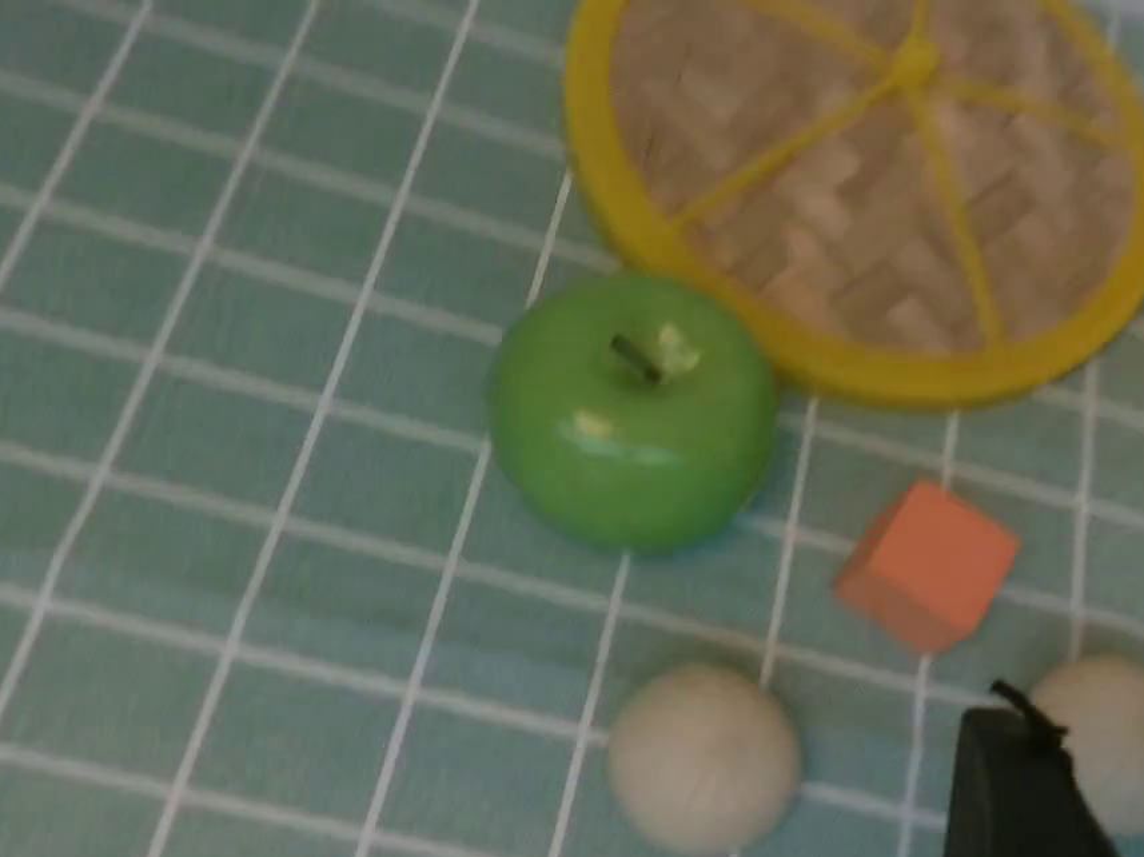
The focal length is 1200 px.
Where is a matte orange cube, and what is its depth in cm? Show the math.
Position in the image: (924, 572)
Edge pixels: (889, 630), (968, 505)
Size in pixels = sqrt((968 - 889)^2 + (630 - 505)^2) = 148 px
True size: about 4.4 cm
Distance = focal length * true size / size in pixels = 1200 * 4.4 / 148 = 35.7 cm
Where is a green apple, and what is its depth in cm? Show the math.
Position in the image: (634, 405)
Edge pixels: (490, 383), (773, 440)
Size in pixels = sqrt((773 - 490)^2 + (440 - 383)^2) = 289 px
True size: about 7.5 cm
Distance = focal length * true size / size in pixels = 1200 * 7.5 / 289 = 31.1 cm
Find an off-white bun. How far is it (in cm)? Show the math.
Position in the image: (705, 758)
Edge pixels: (637, 695), (771, 829)
Size in pixels = sqrt((771 - 637)^2 + (829 - 695)^2) = 190 px
True size: about 4.8 cm
Distance = focal length * true size / size in pixels = 1200 * 4.8 / 190 = 30.3 cm
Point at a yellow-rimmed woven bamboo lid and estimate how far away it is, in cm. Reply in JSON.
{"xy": [871, 162], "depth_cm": 39.6}
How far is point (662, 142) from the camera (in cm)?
39.1
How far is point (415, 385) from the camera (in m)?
0.361
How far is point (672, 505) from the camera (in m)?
0.310
